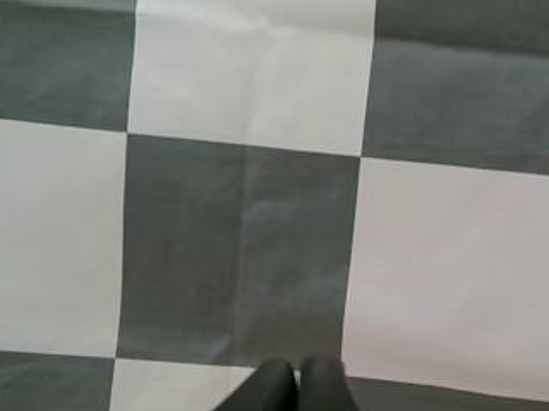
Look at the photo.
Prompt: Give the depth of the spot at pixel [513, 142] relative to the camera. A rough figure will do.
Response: About 412 millimetres.

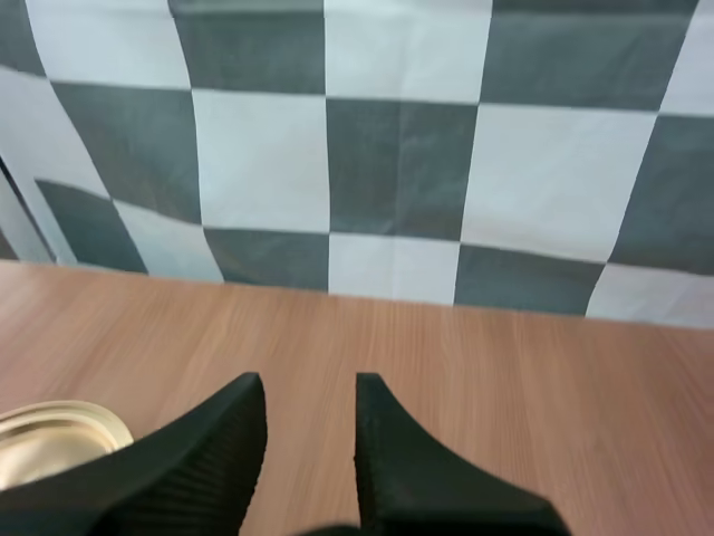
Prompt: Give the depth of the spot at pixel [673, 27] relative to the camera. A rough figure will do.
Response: About 346 millimetres.

